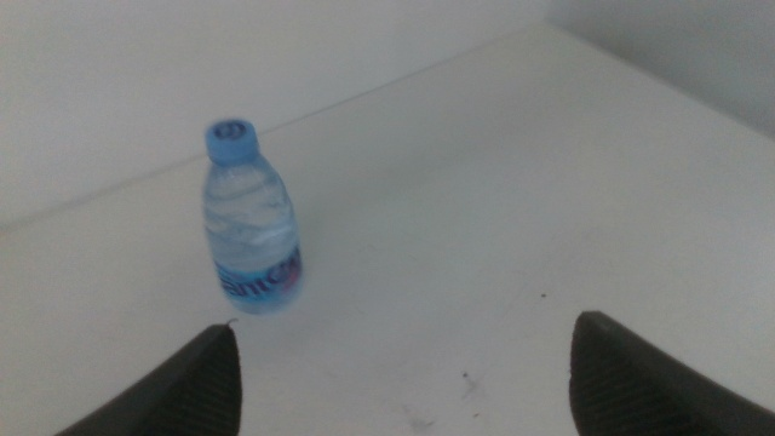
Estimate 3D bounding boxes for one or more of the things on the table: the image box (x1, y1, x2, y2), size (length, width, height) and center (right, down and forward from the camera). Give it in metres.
- clear plastic water bottle: [203, 120, 302, 314], [0.057, 0.039, 0.165], [-0.098, 0.012, 0.401] m

